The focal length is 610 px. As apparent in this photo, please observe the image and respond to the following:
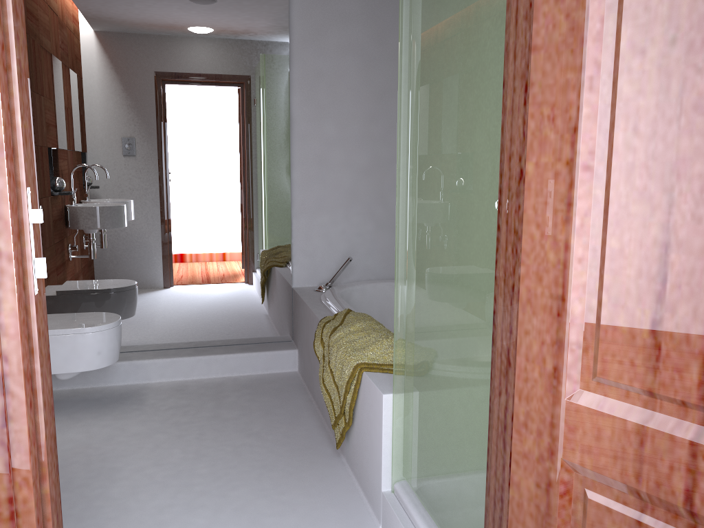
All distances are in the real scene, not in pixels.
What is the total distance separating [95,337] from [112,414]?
394 mm

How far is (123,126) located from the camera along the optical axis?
10.5ft

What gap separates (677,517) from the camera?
0.77 meters

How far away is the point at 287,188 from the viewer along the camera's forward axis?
348 cm

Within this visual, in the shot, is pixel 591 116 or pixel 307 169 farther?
pixel 307 169

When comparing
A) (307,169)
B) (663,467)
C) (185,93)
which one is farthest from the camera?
(307,169)

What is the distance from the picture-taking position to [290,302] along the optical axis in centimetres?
358

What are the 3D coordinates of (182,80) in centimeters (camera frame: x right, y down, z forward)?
(-90, -98, 325)

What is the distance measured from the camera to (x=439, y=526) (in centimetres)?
165

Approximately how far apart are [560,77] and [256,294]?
2858 mm

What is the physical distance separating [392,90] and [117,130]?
155 cm

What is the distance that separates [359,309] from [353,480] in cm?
133

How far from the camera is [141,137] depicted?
10.6 ft

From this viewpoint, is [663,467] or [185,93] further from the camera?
[185,93]

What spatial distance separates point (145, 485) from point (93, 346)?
798 mm

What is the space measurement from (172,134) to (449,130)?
2.18 m

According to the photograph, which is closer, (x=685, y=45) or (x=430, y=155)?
(x=685, y=45)

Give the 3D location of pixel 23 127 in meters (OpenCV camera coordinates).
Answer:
(-0.41, -0.17, 0.75)

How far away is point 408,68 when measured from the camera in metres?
1.74

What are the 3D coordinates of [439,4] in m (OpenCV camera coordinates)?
(0.22, -0.65, 1.53)

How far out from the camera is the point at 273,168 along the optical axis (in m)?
3.44

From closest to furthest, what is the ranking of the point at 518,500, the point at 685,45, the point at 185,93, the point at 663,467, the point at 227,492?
1. the point at 685,45
2. the point at 663,467
3. the point at 518,500
4. the point at 227,492
5. the point at 185,93

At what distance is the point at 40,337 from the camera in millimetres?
797
